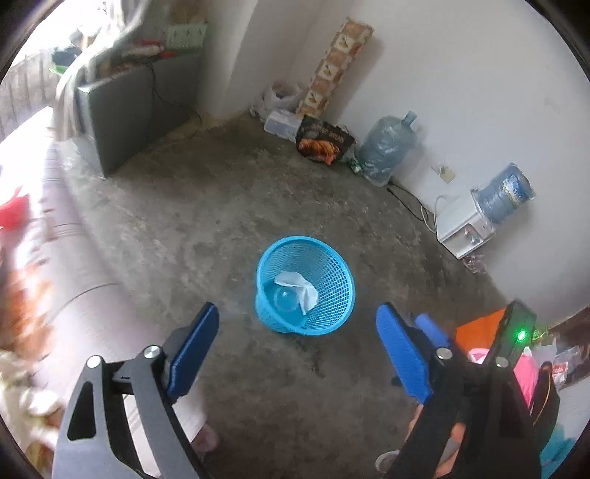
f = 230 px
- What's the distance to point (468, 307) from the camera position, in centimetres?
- Roughly 111.2 centimetres.
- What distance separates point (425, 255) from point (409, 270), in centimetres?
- I'd say 22.7 centimetres.
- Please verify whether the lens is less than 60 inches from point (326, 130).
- Yep.
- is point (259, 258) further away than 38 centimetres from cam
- Yep.
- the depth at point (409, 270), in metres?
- I'd say 1.032 metres.
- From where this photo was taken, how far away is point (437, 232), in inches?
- Maybe 52.5 inches.
